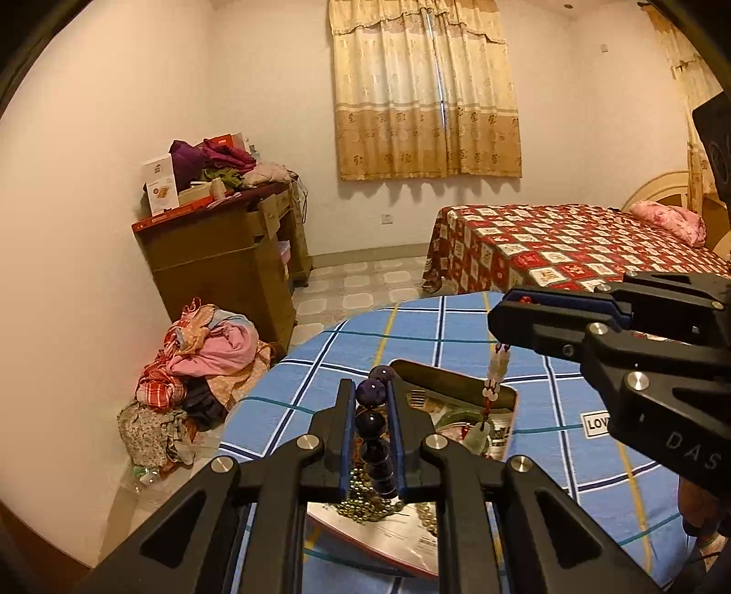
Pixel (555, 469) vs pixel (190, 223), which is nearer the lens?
Pixel (555, 469) is closer to the camera.
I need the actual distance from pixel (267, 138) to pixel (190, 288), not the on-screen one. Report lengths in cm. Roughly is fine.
Close to 135 cm.
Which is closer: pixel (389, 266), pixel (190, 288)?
Looks like pixel (190, 288).
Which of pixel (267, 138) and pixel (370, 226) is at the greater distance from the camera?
The farther one is pixel (370, 226).
